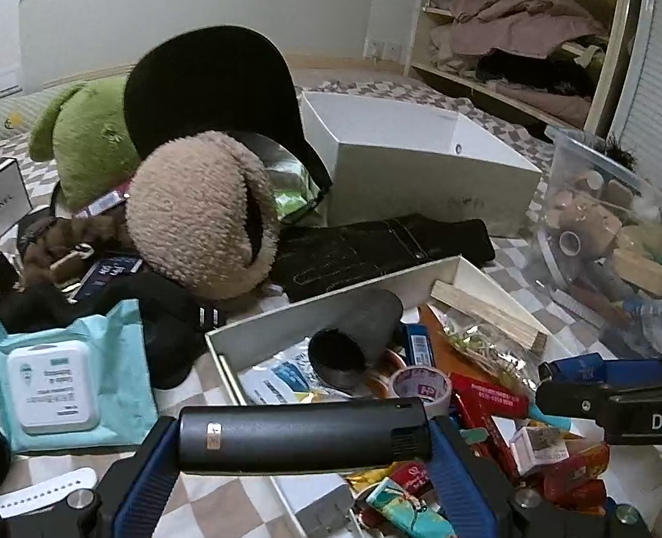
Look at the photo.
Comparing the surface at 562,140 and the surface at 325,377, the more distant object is the surface at 562,140.
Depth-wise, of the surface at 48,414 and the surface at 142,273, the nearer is the surface at 48,414.
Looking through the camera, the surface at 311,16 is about 43.7 inches away.
